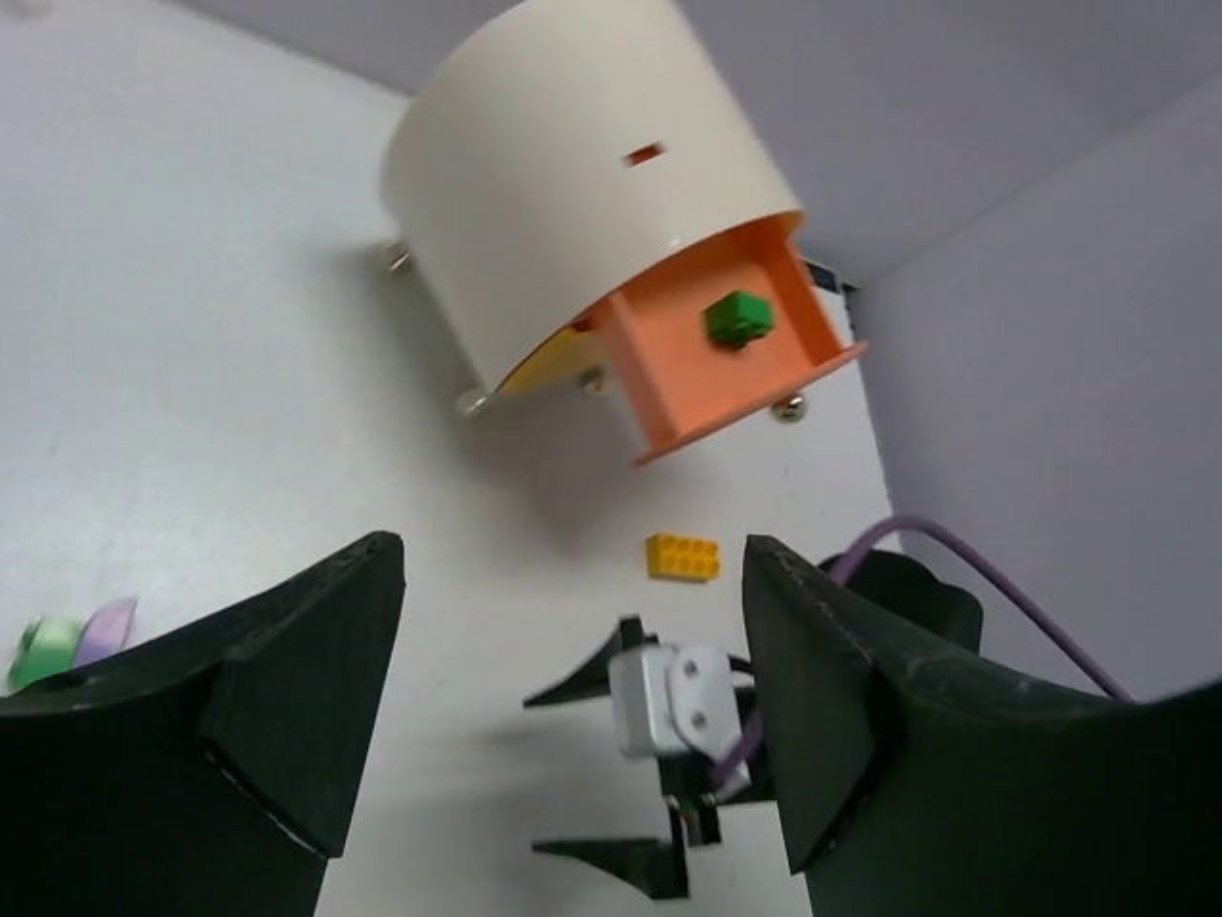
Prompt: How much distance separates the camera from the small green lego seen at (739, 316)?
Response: ~46.0 cm.

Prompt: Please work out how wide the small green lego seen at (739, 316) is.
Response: ~3.0 cm.

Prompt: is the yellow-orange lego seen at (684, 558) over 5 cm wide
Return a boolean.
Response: False

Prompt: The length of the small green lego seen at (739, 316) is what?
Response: ~4.3 cm.

